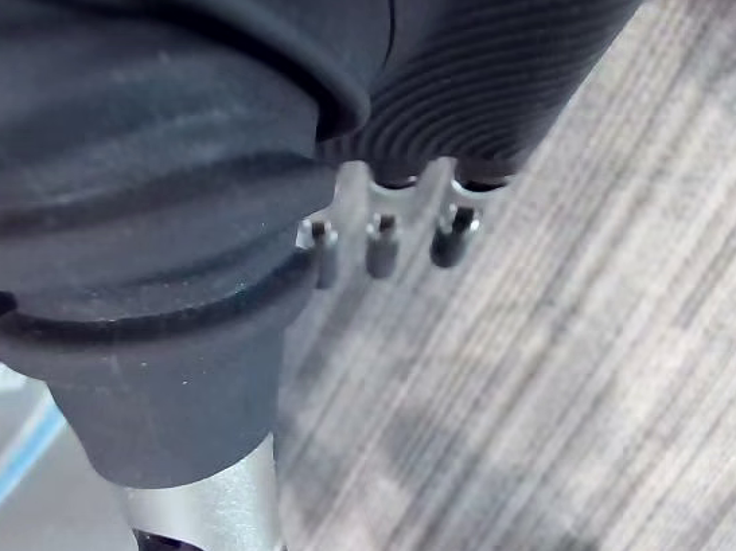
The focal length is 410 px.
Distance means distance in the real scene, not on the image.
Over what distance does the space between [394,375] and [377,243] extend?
9.03 inches

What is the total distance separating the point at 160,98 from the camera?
0.141 feet

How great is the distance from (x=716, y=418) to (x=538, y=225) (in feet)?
0.69

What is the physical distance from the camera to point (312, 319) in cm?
40.8

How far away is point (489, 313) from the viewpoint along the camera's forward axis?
37.1 centimetres

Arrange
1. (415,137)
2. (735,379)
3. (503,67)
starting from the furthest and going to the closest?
(735,379) → (415,137) → (503,67)

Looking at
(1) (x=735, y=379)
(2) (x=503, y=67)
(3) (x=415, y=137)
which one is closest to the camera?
(2) (x=503, y=67)

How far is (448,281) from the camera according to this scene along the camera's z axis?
1.243 ft

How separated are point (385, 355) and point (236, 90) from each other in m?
0.36

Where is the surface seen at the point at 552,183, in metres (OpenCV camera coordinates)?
(0.159, -0.080, 0.359)

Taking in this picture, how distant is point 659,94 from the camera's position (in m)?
0.34

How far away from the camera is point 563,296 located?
35.8 centimetres

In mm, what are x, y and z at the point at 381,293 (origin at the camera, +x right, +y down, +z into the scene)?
(13, 18, 393)

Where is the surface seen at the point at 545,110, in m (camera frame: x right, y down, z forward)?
(0.037, -0.034, 0.087)

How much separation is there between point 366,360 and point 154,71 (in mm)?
371

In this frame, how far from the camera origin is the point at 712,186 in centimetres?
33.4

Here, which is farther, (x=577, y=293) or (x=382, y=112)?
(x=577, y=293)

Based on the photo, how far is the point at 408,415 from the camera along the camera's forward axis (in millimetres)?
387

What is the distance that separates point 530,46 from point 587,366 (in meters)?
0.35

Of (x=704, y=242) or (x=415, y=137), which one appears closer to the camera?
(x=415, y=137)

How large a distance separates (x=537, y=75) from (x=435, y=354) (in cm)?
32.9

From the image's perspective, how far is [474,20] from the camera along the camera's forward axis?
0.06 metres

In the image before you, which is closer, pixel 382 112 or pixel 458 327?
pixel 382 112
